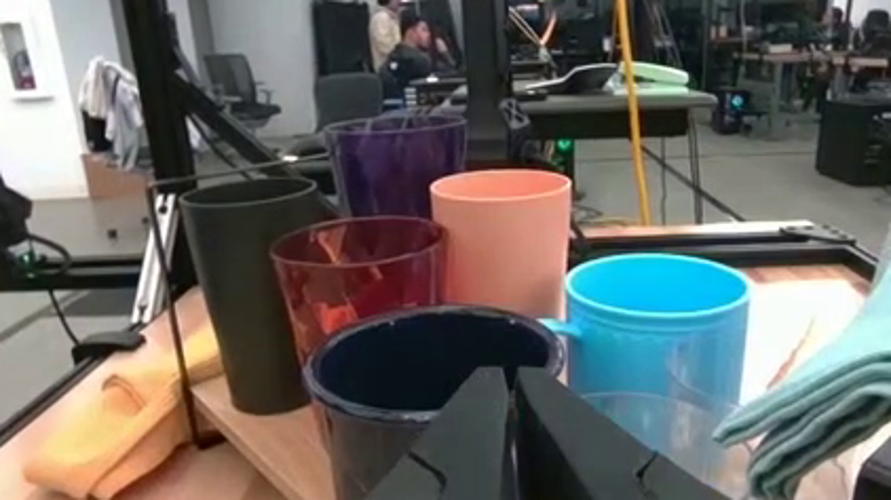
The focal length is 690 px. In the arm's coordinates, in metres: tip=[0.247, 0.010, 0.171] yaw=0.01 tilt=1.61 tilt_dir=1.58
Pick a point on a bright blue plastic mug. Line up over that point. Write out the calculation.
Bright blue plastic mug: at (653, 328)
Where the gripper would land: below the image
Gap right in the image: about 0.071 m
Gap up in the image: about 0.174 m
Image right, in the arm's axes = (cos(yaw), sin(yaw)) = (cos(0.01), sin(0.01)) = (1.000, 0.010)
Image up, in the arm's axes = (-sin(yaw), cos(yaw)) = (-0.010, 1.000)
Move = gap right * image right + gap up * image up = 0.071 * (1.000, 0.010) + 0.174 * (-0.010, 1.000) = (0.069, 0.175) m
Target = tip + move = (0.247, 0.010) + (0.069, 0.175) = (0.316, 0.185) m
Length of the move = sqrt(0.069^2 + 0.175^2) = 0.188 m
Already lined up (within 0.02 m)? 0.188 >= 0.02, so no
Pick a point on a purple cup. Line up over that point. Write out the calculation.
Purple cup: at (404, 148)
Where the gripper would land: below the image
Gap right in the image: about -0.042 m
Gap up in the image: about 0.306 m
Image right, in the arm's axes = (cos(yaw), sin(yaw)) = (cos(0.01), sin(0.01)) = (1.000, 0.010)
Image up, in the arm's axes = (-sin(yaw), cos(yaw)) = (-0.010, 1.000)
Move = gap right * image right + gap up * image up = -0.042 * (1.000, 0.010) + 0.306 * (-0.010, 1.000) = (-0.045, 0.306) m
Target = tip + move = (0.247, 0.010) + (-0.045, 0.306) = (0.202, 0.316) m
Length of the move = sqrt((-0.045)^2 + 0.306^2) = 0.309 m
Already lined up (within 0.02 m)? 0.309 >= 0.02, so no
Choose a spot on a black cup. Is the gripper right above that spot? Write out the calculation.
Black cup: at (239, 216)
Where the gripper would land: below the image
Gap right in the image: about -0.128 m
Gap up in the image: about 0.262 m
Image right, in the arm's axes = (cos(yaw), sin(yaw)) = (cos(0.01), sin(0.01)) = (1.000, 0.010)
Image up, in the arm's axes = (-sin(yaw), cos(yaw)) = (-0.010, 1.000)
Move = gap right * image right + gap up * image up = -0.128 * (1.000, 0.010) + 0.262 * (-0.010, 1.000) = (-0.131, 0.261) m
Target = tip + move = (0.247, 0.010) + (-0.131, 0.261) = (0.116, 0.271) m
Length of the move = sqrt((-0.131)^2 + 0.261^2) = 0.292 m
Lined up (within 0.02 m)? 0.292 >= 0.02, so no
